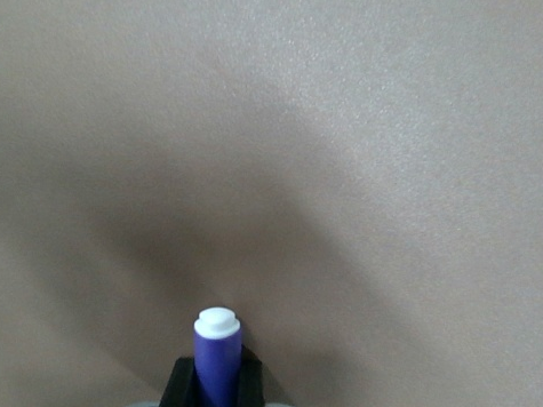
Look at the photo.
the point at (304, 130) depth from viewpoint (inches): 5
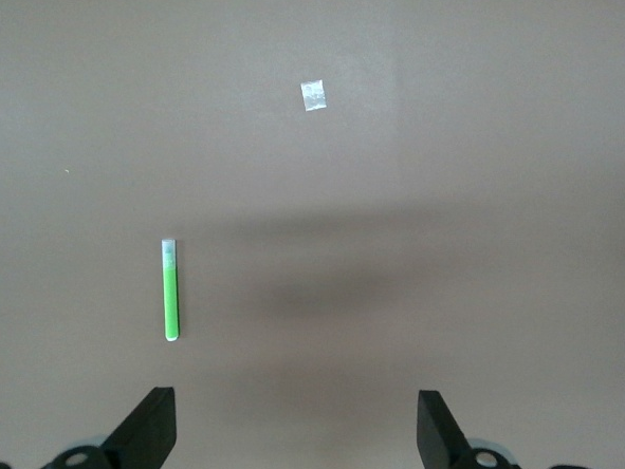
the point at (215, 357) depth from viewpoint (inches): 21
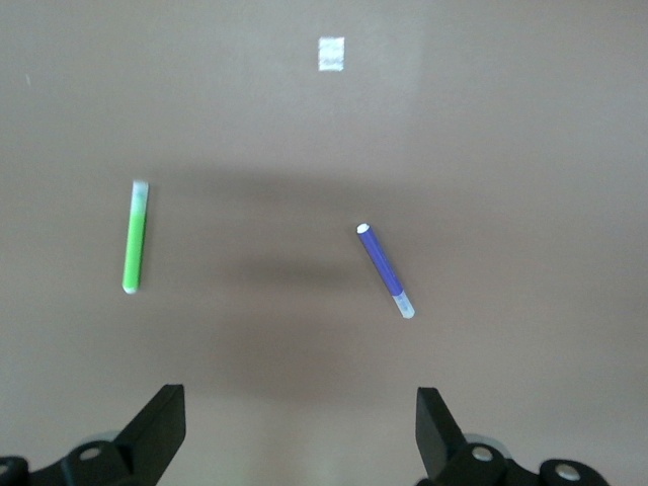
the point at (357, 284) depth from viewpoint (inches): 19
